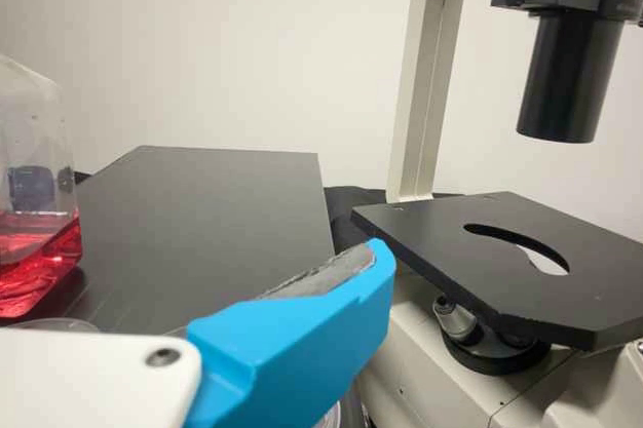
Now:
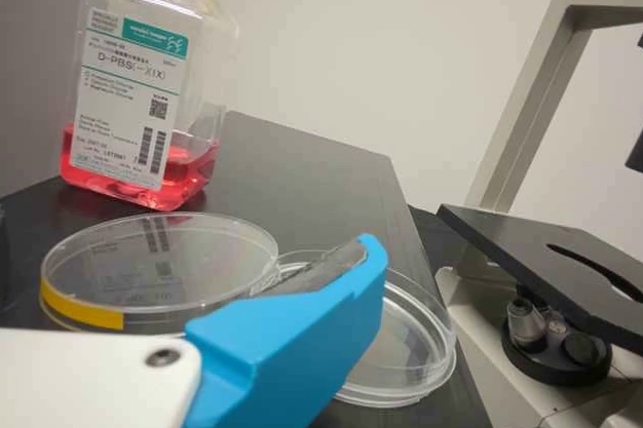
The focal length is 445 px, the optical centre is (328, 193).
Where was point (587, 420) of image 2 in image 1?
[534, 406]
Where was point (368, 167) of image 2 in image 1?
[289, 175]
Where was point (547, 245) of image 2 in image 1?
[465, 227]
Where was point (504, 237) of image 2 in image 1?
[416, 232]
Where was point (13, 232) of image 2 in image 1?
out of view
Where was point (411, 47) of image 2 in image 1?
[323, 29]
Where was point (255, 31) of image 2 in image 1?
[158, 49]
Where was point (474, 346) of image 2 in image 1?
[414, 346]
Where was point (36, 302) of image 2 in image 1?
out of view
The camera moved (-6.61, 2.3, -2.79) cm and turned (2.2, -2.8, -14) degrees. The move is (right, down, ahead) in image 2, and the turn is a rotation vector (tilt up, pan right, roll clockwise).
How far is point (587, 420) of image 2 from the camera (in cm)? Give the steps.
Match in image 1: (534, 406)
Lens distortion: small
Without the rotation = (534, 406) rotated by (-2.2, 2.8, 14) degrees = (503, 481)
Parallax in x = 503 - 587 = -84 px
Pixels from centre = 503 - 328 = 175 px
Depth = (focal length · move right - pixels from centre · move ahead) / parallax = (445 · (-6.61) - 175 · (-2.79)) / (-84) = (-2941.45 - (-488.25)) / (-84) = -2453.2 / (-84) = 29.2 cm
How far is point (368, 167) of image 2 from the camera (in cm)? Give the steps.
Match in image 1: (289, 175)
Lens distortion: small
Without the rotation = (289, 175) rotated by (-2.2, 2.8, 14) degrees = (314, 186)
Parallax in x = 314 - 368 = -54 px
Pixels from centre = 314 - 328 = -14 px
Depth = (focal length · move right - pixels from centre · move ahead) / parallax = (445 · (-6.61) - (-14) · (-2.79)) / (-54) = (-2941.45 - 39.06) / (-54) = -2980.51 / (-54) = 55.2 cm
